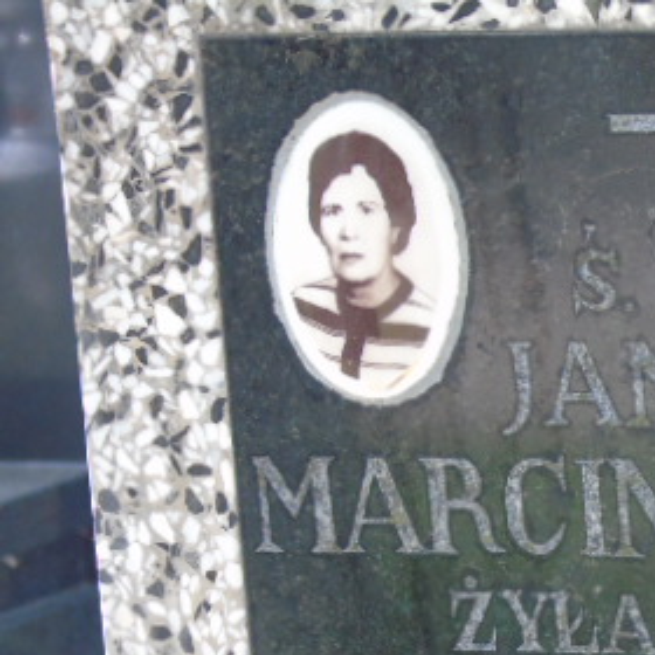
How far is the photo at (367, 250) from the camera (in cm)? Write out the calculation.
Opposite edges: (347, 92), (385, 406)
Actual size ≈ 12.0 cm
Size in pixels = √((385 − 347)² + (406 − 92)²) = 316 px
Focal length ≈ 9200 px
Distance = focal length × actual size / size in pixels = 9200 × 12.0 / 316 = 349.4 cm
